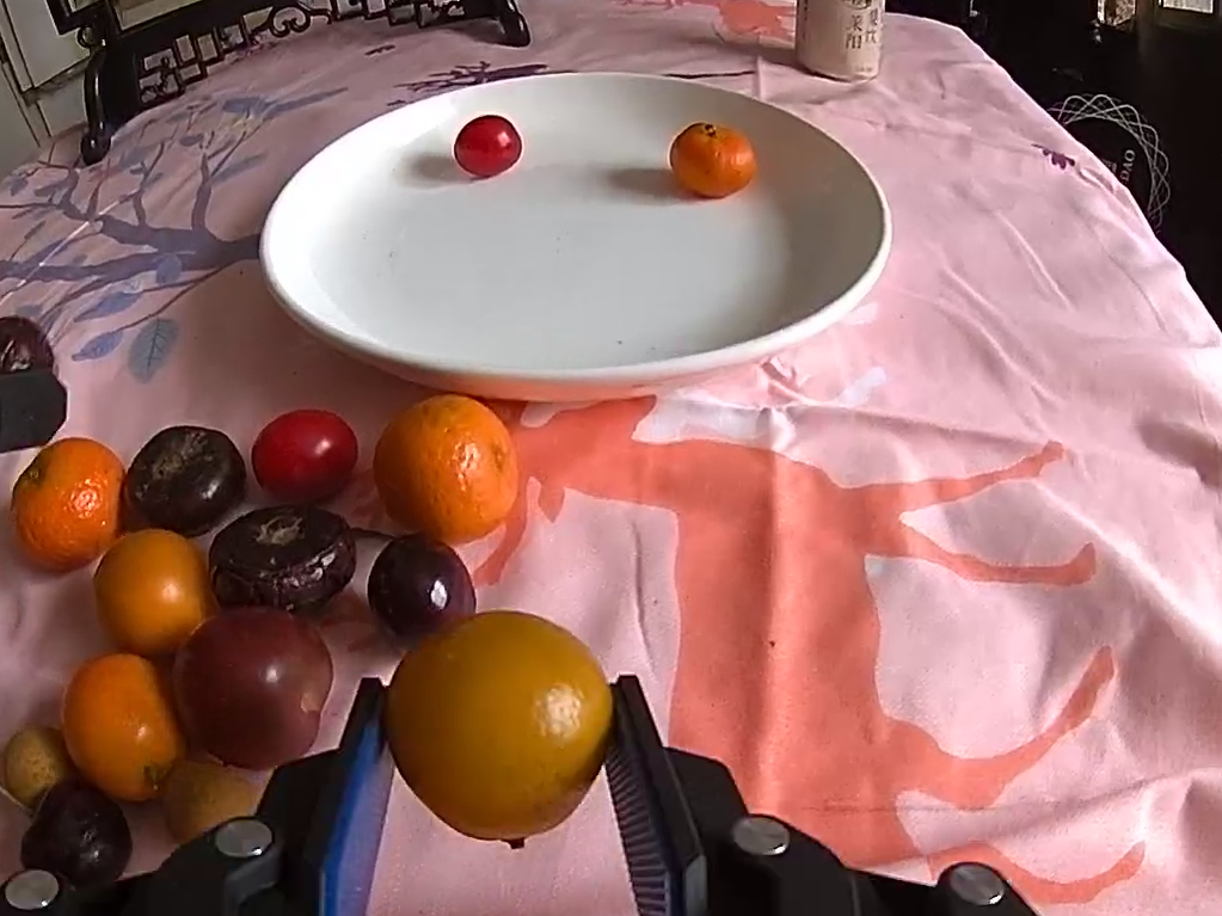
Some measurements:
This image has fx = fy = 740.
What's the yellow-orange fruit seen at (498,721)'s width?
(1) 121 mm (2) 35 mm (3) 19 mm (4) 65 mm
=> 2
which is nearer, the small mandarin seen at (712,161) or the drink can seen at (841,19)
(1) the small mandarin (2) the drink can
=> 1
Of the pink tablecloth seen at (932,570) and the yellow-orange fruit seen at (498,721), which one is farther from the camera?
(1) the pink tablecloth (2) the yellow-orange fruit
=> 1
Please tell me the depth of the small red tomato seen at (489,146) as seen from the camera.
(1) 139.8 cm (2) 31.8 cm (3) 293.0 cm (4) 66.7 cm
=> 2
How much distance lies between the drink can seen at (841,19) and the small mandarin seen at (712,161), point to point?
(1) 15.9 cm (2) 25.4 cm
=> 2
